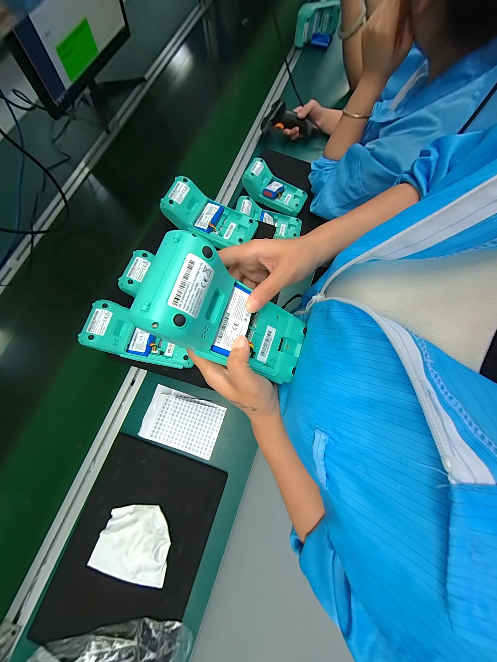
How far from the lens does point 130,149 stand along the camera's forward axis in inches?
35.22

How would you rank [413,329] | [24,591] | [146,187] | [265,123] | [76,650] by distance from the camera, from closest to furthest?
[413,329]
[76,650]
[24,591]
[265,123]
[146,187]

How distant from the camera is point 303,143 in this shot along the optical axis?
691mm

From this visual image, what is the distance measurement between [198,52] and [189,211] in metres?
1.431

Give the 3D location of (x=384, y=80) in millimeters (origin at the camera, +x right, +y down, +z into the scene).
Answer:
(250, -461, 406)

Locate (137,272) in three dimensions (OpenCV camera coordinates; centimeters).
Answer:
(-18.2, -9.4, 36.1)

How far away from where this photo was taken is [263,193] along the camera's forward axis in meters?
0.590

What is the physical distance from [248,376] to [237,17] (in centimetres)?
178.0

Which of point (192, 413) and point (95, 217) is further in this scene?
point (95, 217)

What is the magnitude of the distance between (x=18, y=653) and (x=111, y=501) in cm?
24.8

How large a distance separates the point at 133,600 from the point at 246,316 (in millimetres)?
561

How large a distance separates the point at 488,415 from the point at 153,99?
1.203 m

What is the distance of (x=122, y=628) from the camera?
14.91 inches

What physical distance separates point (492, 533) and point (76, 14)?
1.147 meters

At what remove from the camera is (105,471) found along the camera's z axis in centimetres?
44.5

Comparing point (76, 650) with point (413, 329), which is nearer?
point (413, 329)

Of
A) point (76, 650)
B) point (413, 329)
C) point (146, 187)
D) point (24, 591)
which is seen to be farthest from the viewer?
point (146, 187)

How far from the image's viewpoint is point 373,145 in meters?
0.415

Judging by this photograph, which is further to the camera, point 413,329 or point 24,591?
point 24,591

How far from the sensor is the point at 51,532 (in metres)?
0.441

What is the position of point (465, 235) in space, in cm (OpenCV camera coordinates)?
(12.0, -5.2, 12.1)

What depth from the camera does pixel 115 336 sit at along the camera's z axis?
347 mm

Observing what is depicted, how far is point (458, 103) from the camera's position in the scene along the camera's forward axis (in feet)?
1.086
